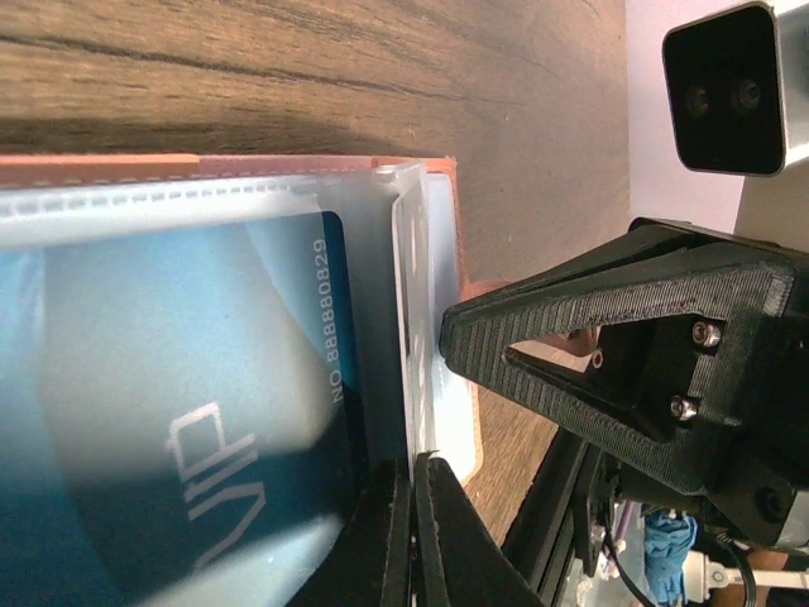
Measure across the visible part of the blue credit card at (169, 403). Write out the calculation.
Physical size ~ 4.4 cm
Endpoints: (152, 234), (188, 575)
Size in the image = sqrt((188 - 152)**2 + (575 - 234)**2) = 343 px
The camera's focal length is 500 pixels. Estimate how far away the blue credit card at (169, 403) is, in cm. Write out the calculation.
Depth = focal length * physical size / size in the image = 500 * 4.4 / 343 = 6.4 cm
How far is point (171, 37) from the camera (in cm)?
7.4
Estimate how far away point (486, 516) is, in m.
0.190
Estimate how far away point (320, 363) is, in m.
0.087
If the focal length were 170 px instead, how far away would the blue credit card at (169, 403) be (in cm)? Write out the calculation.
Depth = focal length * physical size / size in the image = 170 * 4.4 / 343 = 2.2 cm
